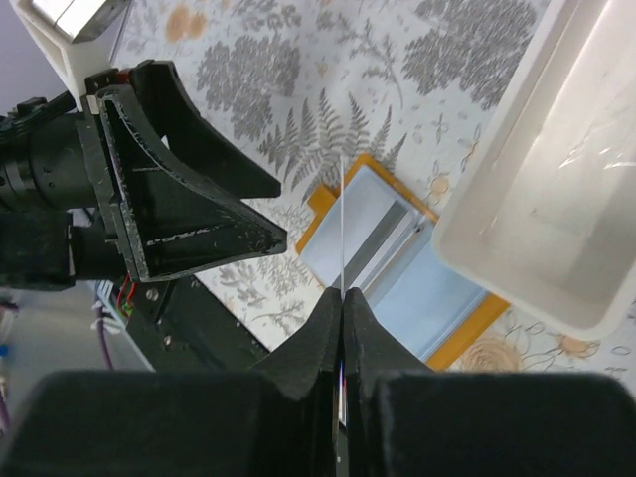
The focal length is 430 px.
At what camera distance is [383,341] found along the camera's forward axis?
93 mm

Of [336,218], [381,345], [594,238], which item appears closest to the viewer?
[381,345]

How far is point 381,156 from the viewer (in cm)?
33.3

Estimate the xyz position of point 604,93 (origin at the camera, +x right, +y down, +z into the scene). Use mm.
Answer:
(168, -85, 240)

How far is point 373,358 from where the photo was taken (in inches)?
3.27

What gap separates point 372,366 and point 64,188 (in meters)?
0.231

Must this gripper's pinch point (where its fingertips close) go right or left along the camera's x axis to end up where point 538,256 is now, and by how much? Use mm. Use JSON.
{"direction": "right", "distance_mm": 126}

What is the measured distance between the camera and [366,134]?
34.3cm

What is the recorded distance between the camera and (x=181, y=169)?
22.3cm

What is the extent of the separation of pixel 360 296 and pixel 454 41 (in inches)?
9.79

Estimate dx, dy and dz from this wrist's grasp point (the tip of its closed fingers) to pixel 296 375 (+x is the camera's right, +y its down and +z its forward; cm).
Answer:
(-1.3, 0.4, -7.3)

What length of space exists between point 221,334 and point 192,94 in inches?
10.48

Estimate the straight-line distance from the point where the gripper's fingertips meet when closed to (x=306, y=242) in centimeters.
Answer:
21.9

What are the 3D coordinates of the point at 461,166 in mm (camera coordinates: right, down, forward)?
(100, -50, 292)

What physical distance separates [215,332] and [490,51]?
13.61 inches

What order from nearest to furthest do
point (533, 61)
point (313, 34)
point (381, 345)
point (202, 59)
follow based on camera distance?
point (381, 345) < point (533, 61) < point (313, 34) < point (202, 59)

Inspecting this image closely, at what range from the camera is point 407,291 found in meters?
0.297

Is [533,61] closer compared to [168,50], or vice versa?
[533,61]

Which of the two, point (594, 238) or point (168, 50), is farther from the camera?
point (168, 50)

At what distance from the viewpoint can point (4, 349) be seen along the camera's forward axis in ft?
2.508

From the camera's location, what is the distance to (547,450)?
1.11 inches

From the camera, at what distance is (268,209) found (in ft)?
1.323

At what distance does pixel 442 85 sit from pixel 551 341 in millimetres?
188

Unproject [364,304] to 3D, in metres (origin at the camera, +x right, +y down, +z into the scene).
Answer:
(0.013, 0.019, 0.123)

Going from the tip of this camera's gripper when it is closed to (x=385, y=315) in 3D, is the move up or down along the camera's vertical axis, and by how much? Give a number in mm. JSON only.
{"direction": "down", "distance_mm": 36}

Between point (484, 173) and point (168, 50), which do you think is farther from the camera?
point (168, 50)

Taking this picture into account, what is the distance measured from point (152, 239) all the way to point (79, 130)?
0.064 metres
